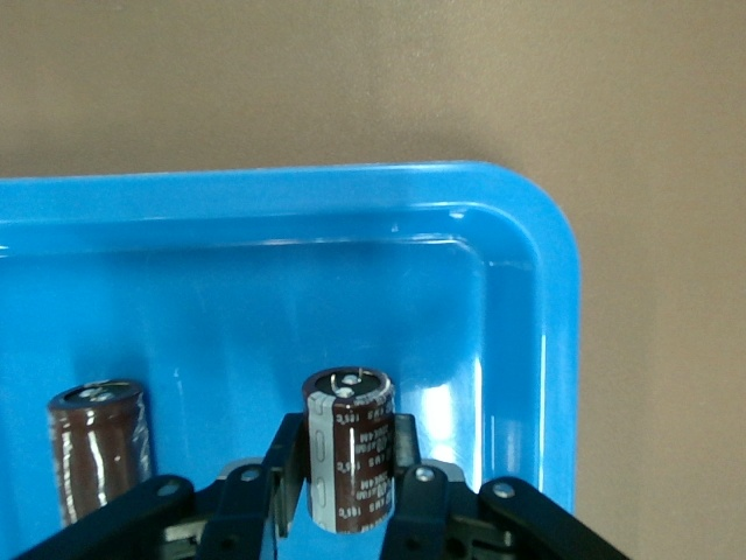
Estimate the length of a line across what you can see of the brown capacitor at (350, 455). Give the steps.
Real span ≈ 5.2 cm
Edges: (347, 368), (354, 533)
Span in the image = √((354 - 347)² + (533 - 368)²) = 165 px
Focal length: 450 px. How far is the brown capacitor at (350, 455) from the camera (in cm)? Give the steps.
Distance = focal length · real span / span in the image = 450 · 5.2 / 165 = 14.2 cm
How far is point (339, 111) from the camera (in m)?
0.17
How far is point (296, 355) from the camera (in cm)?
17.5
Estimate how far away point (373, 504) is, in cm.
14.2
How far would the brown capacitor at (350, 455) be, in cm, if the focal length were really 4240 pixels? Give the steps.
Distance = focal length · real span / span in the image = 4240 · 5.2 / 165 = 133.6 cm
